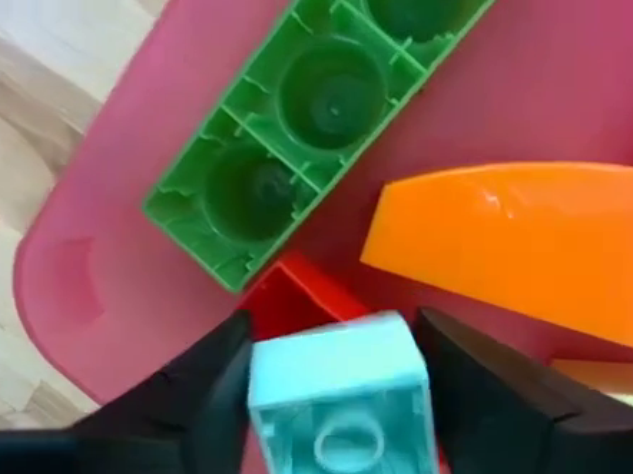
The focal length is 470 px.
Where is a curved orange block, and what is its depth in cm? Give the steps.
Location: (606, 248)
Edge pixels: (559, 324), (605, 164)
Apparent span = √((605 - 559)² + (324 - 164)²) = 166 px
True span ≈ 3.5 cm
Depth = focal length · true span / apparent span = 470 · 3.5 / 166 = 9.9 cm
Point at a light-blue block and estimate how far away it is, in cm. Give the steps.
Location: (338, 391)
Edge pixels: (255, 429), (430, 403)
Apparent span = √((430 - 255)² + (429 - 403)²) = 177 px
True span ≈ 3.1 cm
Depth = focal length · true span / apparent span = 470 · 3.1 / 177 = 8.2 cm
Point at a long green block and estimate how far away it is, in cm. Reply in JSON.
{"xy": [252, 143], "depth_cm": 11.7}
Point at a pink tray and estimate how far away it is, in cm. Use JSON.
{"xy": [577, 79], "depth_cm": 12.2}
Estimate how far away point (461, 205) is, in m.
0.102
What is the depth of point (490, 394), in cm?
7.2
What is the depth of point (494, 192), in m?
0.100
